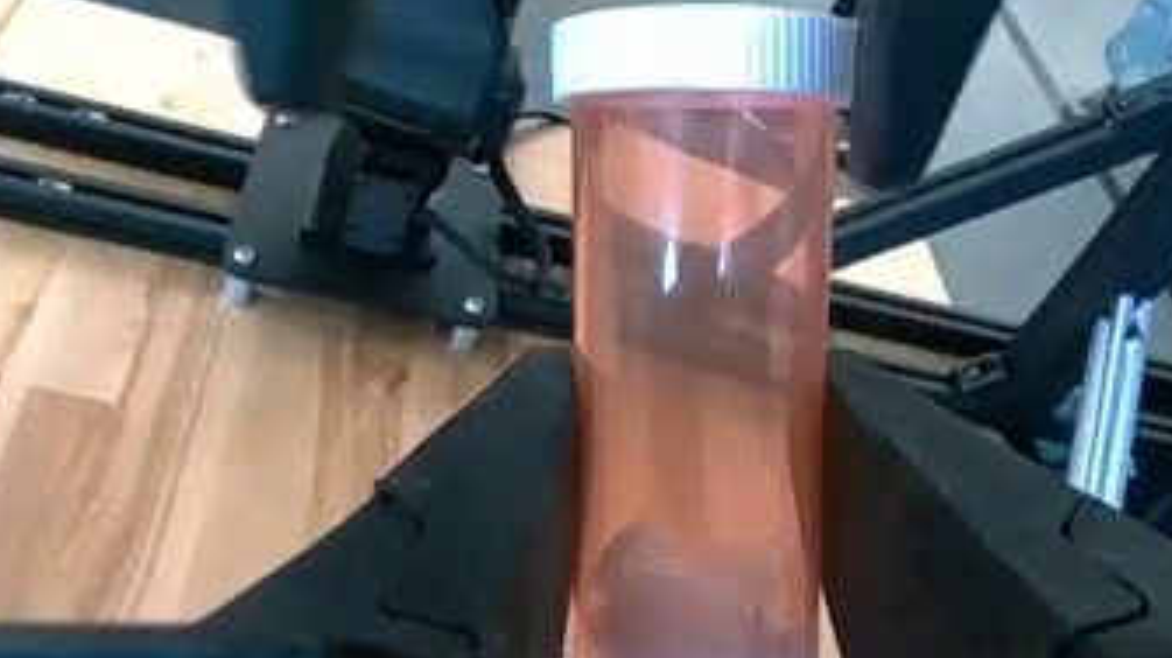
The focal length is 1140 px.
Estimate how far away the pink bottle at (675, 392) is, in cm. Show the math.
Real size ≈ 2.0 cm
Edge pixels: (579, 392), (823, 392)
Apparent size = 823 − 579 = 244 px
Depth = focal length × real size / apparent size = 1140 × 2.0 / 244 = 9.3 cm
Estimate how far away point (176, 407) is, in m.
0.460
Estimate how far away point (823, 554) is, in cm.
9.8
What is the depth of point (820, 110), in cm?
8.9
